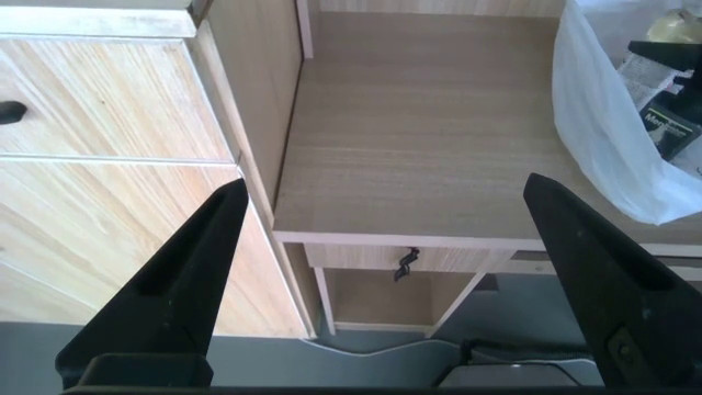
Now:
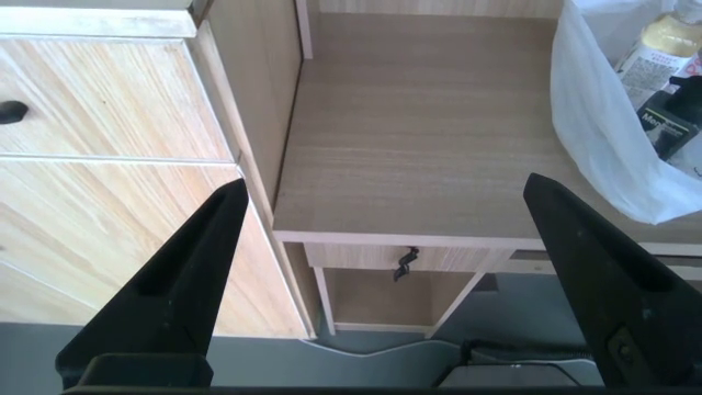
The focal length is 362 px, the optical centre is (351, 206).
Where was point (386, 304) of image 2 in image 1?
[387, 304]
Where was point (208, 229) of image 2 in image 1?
on the gripper
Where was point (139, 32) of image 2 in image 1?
[138, 32]
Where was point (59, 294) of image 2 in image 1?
[59, 294]
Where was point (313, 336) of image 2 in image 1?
[313, 335]
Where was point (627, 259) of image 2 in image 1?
on the gripper
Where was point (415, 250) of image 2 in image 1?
[415, 251]
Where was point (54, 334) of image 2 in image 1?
[54, 333]
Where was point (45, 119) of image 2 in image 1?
[44, 119]
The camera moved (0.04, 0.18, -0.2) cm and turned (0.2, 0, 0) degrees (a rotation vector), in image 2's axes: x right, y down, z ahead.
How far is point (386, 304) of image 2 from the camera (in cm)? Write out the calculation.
Match in image 1: (387, 304)
Lens distortion: small
With the camera's turn undone = (387, 304) rotated by (-0.2, 0, 0) degrees = (387, 305)
Parallax in x = 387 - 386 = 1 px, too small to triangulate
Estimated depth ~ 99.7 cm
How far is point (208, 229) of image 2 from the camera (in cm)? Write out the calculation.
Match in image 1: it moves with the camera, so can't triangulate
Estimated depth ~ 10.1 cm
